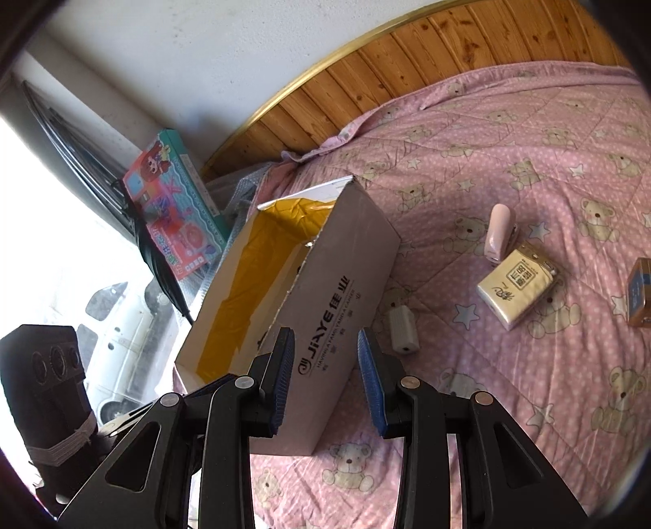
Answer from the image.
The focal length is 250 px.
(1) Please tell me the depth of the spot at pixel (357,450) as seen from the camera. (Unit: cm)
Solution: 20.9 cm
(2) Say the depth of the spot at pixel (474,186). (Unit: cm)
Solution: 28.3 cm
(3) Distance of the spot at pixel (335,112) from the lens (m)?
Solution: 0.566 m
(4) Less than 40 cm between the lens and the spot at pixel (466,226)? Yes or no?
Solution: yes
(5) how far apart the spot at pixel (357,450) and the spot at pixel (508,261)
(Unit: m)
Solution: 0.241 m
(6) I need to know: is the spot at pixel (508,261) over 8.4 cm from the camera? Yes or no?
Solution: yes
